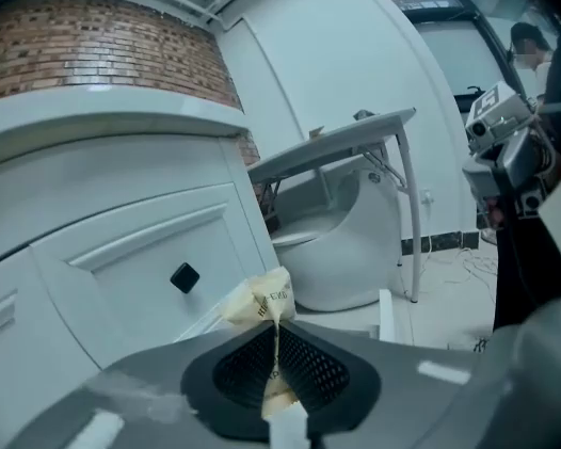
Depth-wise, the surface at (213, 310) or the surface at (352, 140): which comes first?
[A] the surface at (213, 310) [B] the surface at (352, 140)
A
Estimate how far from the lens the surface at (297, 140) is.
[A] 1.875 m [B] 1.090 m
B
I want to know how far the surface at (352, 140) is from the surface at (294, 352).
[A] 0.963 m [B] 0.604 m
B
how far is the surface at (147, 316) from the surface at (407, 254) in real life
[A] 2.473 m [B] 4.918 m [C] 1.244 m
C
